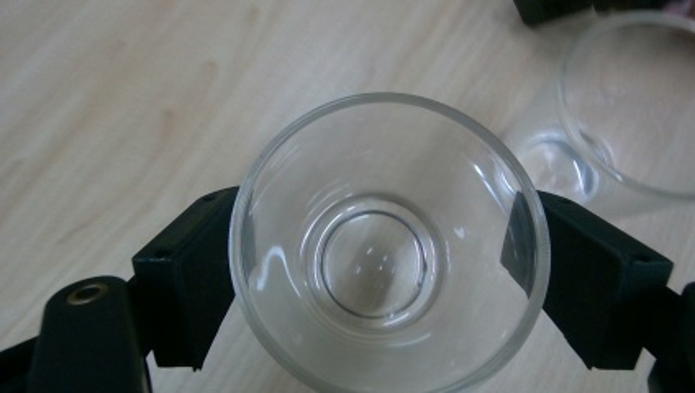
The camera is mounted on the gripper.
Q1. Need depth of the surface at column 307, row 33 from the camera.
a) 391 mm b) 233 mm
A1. b) 233 mm

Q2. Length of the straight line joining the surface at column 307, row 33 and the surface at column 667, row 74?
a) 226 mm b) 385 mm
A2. a) 226 mm

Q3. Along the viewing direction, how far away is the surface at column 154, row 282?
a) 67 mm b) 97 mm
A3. a) 67 mm

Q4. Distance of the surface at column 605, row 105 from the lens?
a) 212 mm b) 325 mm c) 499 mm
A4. a) 212 mm

